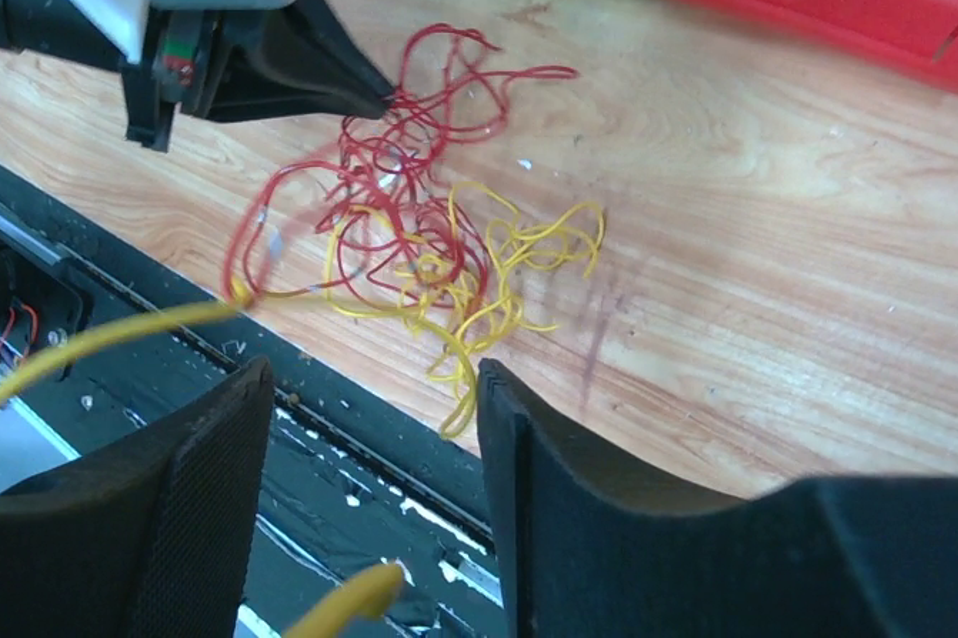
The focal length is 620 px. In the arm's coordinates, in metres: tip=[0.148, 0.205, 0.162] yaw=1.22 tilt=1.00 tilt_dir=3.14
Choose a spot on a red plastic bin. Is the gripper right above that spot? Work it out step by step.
Red plastic bin: pixel (913, 9)
Spot straight below the gripper: (544, 348)
Offset right in the image ≈ 0.129 m
Offset up in the image ≈ 0.109 m
Image right, in the arm's axes = (cos(yaw), sin(yaw)) = (cos(1.22), sin(1.22)) = (0.344, 0.939)
Image up, in the arm's axes = (-sin(yaw), cos(yaw)) = (-0.939, 0.344)
Move = offset right × image right + offset up × image up = 0.129 × (0.344, 0.939) + 0.109 × (-0.939, 0.344) = (-0.058, 0.159) m
New position = tip + move = (0.148, 0.205) + (-0.058, 0.159) = (0.090, 0.364) m
Length of the move = √((-0.058)² + 0.159²) = 0.169 m
Lined up (within 0.02 m)? 0.169 ≥ 0.02, so no
